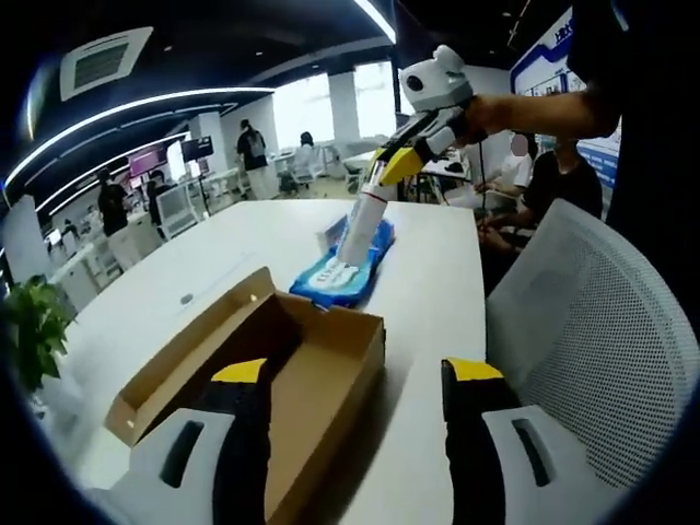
(1) Depth-wise, the surface at column 260, row 260 or the surface at column 288, row 202: which comes first? Reply in plain English.
Solution: The surface at column 260, row 260.
(2) In terms of distance to the camera, which is greater: the surface at column 350, row 302 or the surface at column 544, row 340? Reply in plain English.
Solution: That's the surface at column 350, row 302.
(3) How much more distant from the viewpoint is the surface at column 197, row 343 than the surface at column 535, row 365? Reply in plain English.
Solution: 11.1 centimeters, approximately.
(4) Let me know whether the surface at column 178, row 361 is farther from the camera than 45 centimeters.
Solution: No
(5) What's the distance between the surface at column 544, row 340 and the surface at column 350, row 302? Reply in plain English.
Solution: About 29.2 centimeters.
(6) how far the surface at column 535, row 365 from the surface at column 178, row 361
Reply in plain English.
Solution: 50.1 centimeters or so.
